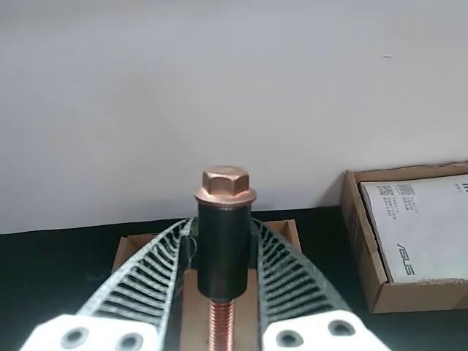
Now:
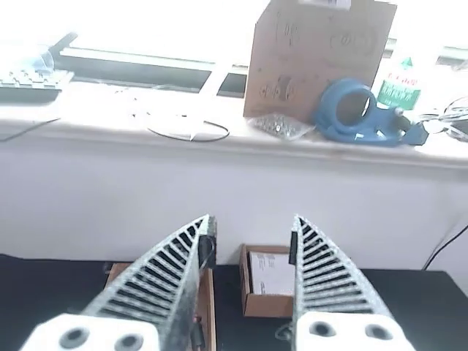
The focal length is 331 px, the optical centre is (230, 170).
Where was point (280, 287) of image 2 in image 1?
[450, 259]
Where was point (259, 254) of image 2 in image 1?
[381, 185]
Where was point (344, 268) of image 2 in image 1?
on the gripper
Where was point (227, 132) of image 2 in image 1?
out of view
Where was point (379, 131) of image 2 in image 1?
out of view
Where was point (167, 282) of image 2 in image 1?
on the gripper
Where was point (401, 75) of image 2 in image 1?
out of view
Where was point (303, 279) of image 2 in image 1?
on the gripper
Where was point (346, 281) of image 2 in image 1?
on the gripper
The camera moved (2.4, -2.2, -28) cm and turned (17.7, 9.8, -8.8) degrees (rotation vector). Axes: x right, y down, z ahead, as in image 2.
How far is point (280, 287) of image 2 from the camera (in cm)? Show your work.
Same point in image 1: (450, 259)
Lens distortion: small
Without the rotation = (450, 259) rotated by (-17.7, -9.8, 8.8) degrees = (378, 400)
Parallax in y = 400 - 287 = 113 px
Pixels from centre = 400 - 170 = 230 px
Depth = (focal length * move down - pixels from centre * move ahead) / parallax = (331 * (-2.2) - 230 * (-28)) / 113 = (-728.2 - (-6440)) / 113 = 5711.8 / 113 = 50.5 cm
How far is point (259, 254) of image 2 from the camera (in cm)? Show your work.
Same point in image 1: (381, 185)
Lens distortion: small
Without the rotation = (381, 185) rotated by (-17.7, -9.8, 8.8) degrees = (313, 308)
Parallax in x = 313 - 259 = 54 px
Pixels from centre = 313 - 230 = 83 px
Depth = (focal length * move right - pixels from centre * move ahead) / parallax = (331 * 2.4 - 83 * (-28)) / 54 = (794.4 - (-2324)) / 54 = 3118.4 / 54 = 57.7 cm
